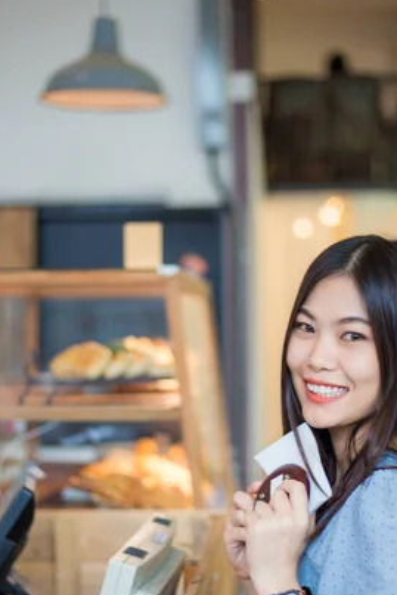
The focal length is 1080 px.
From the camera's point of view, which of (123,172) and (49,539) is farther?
(123,172)

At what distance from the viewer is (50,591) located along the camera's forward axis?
2631 millimetres

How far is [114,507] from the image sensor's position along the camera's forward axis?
9.97ft

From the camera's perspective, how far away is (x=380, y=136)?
1164cm

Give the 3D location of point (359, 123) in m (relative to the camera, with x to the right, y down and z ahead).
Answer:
(1.75, -1.89, 11.82)

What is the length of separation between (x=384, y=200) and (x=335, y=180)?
2.01ft

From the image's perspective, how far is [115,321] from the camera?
3.64 m

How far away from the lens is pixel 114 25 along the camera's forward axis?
4277mm

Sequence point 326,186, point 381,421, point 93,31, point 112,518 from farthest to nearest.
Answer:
point 326,186, point 93,31, point 112,518, point 381,421

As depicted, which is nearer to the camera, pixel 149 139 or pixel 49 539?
pixel 49 539

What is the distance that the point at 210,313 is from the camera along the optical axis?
12.8ft

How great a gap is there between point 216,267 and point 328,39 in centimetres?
945

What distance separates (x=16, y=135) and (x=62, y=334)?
5.66 ft

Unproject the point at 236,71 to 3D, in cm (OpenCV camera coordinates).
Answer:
(21, -122, 591)

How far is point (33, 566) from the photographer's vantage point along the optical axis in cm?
262

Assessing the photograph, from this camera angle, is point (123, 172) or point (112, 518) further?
point (123, 172)

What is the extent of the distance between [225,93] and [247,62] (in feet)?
2.51

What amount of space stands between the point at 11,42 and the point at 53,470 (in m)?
2.47

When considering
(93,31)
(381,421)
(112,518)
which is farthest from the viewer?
(93,31)

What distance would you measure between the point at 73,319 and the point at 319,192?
8.33 m

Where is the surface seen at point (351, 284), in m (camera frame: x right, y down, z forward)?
(0.20, -0.02, 1.42)

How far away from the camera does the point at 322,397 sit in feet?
4.67

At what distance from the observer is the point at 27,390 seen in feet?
10.4
